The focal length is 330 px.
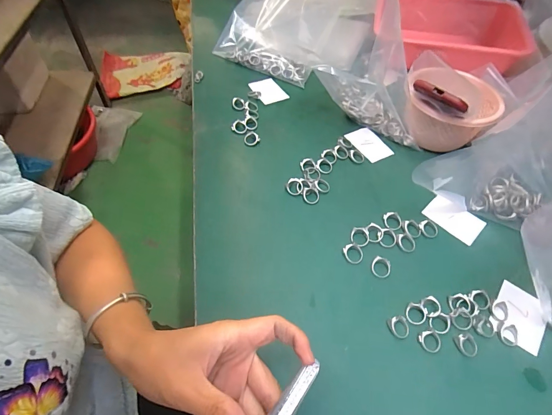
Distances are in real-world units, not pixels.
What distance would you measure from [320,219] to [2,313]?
0.34m

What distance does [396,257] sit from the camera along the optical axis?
0.43 metres

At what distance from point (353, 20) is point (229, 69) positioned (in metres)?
0.33

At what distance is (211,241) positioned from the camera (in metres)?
0.42

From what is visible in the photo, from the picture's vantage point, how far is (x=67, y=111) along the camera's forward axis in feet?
4.43

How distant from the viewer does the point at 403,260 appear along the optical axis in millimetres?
427

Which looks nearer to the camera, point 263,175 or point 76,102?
point 263,175

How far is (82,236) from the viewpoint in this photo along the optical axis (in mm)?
343

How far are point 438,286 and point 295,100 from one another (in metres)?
0.42

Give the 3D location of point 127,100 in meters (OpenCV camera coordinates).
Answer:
(-0.811, -0.585, 1.797)

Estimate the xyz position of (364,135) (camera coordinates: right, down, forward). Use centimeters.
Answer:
(15.8, -12.8, 58.5)

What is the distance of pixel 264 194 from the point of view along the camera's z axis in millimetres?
479

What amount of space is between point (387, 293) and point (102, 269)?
0.31 metres

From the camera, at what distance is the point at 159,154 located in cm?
156.2

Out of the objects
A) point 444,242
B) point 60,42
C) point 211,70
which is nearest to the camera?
point 444,242

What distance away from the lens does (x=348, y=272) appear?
1.335ft

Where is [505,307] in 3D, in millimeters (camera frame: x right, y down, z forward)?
(272, 118, 388)

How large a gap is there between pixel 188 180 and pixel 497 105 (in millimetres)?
1166

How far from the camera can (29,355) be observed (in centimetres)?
20.8

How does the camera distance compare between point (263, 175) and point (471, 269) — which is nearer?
point (471, 269)

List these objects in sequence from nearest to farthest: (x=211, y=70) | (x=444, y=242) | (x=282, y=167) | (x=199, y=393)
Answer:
(x=199, y=393) → (x=444, y=242) → (x=282, y=167) → (x=211, y=70)

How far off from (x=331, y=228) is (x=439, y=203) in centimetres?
17.9

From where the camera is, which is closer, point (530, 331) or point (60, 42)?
point (530, 331)
